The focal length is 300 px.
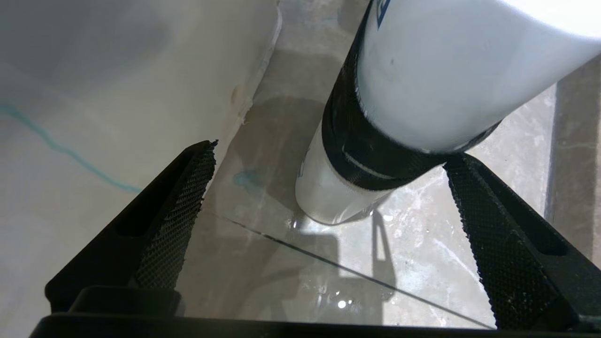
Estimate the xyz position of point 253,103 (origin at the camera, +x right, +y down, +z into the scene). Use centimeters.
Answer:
(-4.9, -6.5, 30.2)

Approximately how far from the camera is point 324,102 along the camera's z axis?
311 millimetres

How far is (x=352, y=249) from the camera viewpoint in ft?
0.871

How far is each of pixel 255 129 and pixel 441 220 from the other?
0.196 metres

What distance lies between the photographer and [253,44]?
0.276 meters

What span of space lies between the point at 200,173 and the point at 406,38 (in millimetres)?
77

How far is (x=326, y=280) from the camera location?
25.5cm

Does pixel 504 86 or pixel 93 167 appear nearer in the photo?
pixel 504 86

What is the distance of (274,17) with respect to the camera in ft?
1.031

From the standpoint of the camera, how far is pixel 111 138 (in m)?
0.146

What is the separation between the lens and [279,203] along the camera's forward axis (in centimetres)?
27.2

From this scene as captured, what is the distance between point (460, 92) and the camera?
2.97 inches

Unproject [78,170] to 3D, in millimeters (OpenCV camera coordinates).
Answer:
(-99, 1, 132)

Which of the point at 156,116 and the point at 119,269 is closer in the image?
the point at 119,269

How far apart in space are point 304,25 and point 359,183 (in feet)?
0.852

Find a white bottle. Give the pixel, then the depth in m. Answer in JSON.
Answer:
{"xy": [441, 70], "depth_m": 0.073}

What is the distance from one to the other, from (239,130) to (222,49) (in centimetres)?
8.6

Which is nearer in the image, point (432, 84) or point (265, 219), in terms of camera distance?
point (432, 84)
